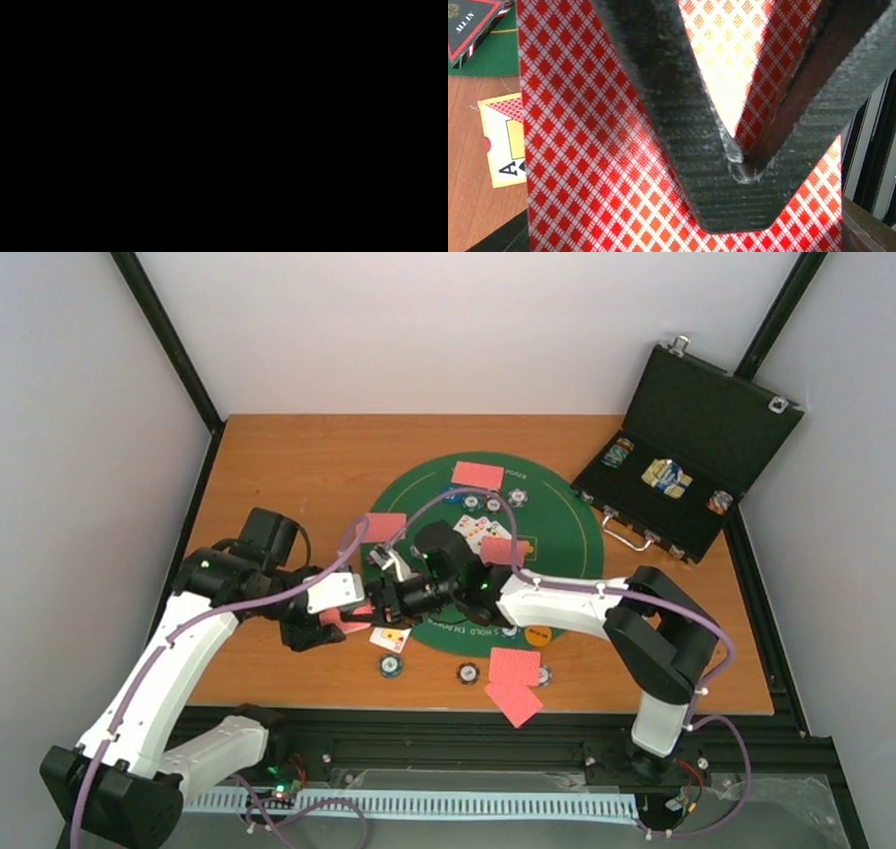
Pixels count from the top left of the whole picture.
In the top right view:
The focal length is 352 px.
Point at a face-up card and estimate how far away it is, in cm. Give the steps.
Location: (504, 152)
Opposite edges: (499, 97), (514, 185)
Span in the image = sqrt((514 - 499)^2 + (185 - 97)^2) = 89 px
Real span: about 6.5 cm
Distance from the camera = focal length * real span / span in the image = 352 * 6.5 / 89 = 25.7 cm
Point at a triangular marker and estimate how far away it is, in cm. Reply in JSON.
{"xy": [464, 17], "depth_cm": 26.7}
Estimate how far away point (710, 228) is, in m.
0.068
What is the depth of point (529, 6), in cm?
6.4
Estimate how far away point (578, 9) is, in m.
0.065
